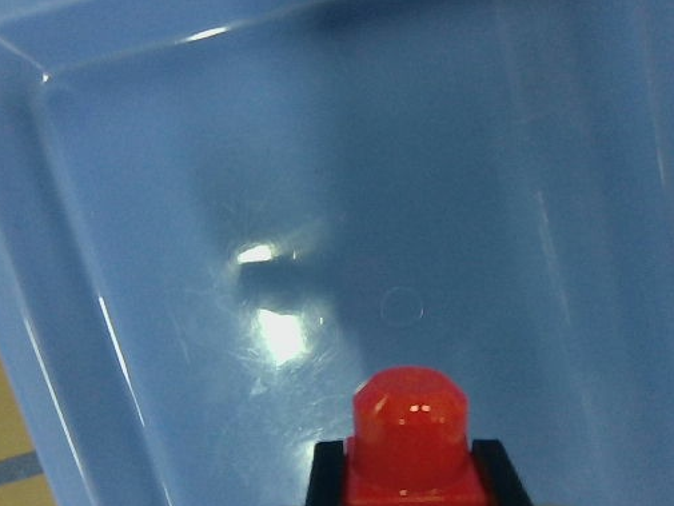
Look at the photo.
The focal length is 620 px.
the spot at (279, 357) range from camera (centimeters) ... 24.0
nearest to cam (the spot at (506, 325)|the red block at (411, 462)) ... red block at (411, 462)
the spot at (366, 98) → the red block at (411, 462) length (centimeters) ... 13.6
